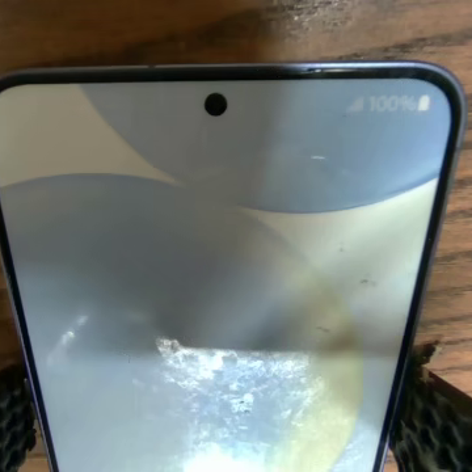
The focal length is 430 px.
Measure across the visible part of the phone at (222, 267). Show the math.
Actual size ≈ 7.5 cm
Opposite edges: (4, 267), (429, 267)
Size in the image = 429 - 4 = 425 px
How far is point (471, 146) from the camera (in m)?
0.074
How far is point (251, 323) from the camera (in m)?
0.079
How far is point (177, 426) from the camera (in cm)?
9.1
